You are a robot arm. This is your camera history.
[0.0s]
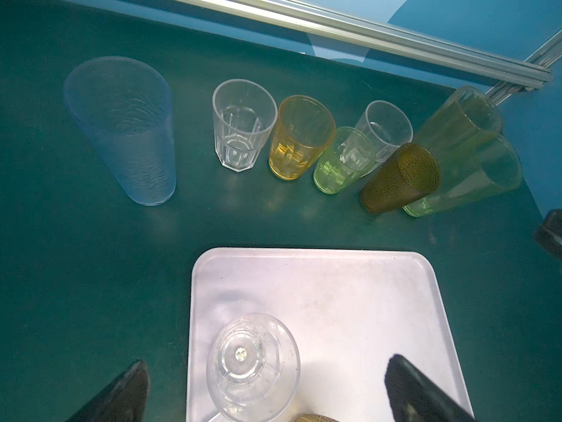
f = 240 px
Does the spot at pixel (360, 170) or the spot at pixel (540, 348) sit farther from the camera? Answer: The spot at pixel (540, 348).
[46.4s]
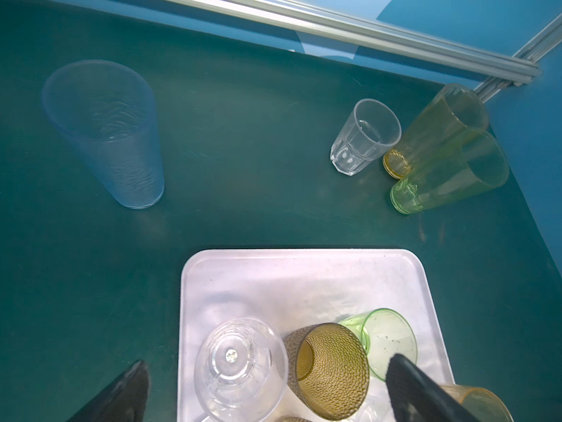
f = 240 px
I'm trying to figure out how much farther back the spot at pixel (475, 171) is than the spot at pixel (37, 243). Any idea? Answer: 10.7 cm.
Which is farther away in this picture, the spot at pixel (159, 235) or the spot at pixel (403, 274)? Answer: The spot at pixel (403, 274).
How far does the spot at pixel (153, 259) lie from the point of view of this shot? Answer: 28.2 cm.
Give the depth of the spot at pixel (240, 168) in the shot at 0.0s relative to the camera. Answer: 36.3 cm.
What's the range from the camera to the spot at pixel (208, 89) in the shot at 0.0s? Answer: 41.1 cm.
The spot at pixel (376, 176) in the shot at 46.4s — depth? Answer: 46.3 cm.
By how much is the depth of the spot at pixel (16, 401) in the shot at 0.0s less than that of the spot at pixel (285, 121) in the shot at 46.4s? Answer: 24.6 cm.
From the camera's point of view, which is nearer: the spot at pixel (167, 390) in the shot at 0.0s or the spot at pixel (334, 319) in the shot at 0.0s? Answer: The spot at pixel (167, 390) in the shot at 0.0s.
